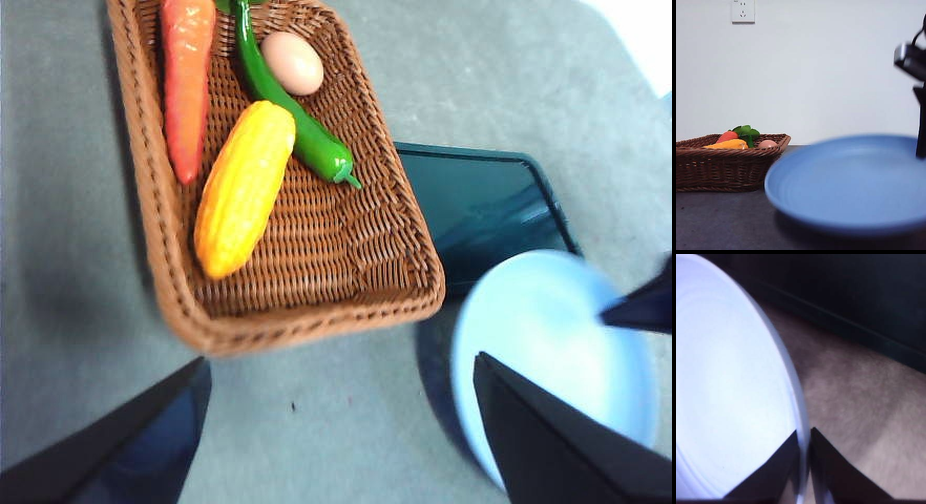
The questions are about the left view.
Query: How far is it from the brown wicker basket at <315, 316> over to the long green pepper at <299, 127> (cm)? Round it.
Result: 17cm
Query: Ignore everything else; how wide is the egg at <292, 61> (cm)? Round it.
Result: 4cm
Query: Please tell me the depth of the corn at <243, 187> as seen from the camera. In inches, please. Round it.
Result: 12in
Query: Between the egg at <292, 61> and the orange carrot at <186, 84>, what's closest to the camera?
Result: the orange carrot
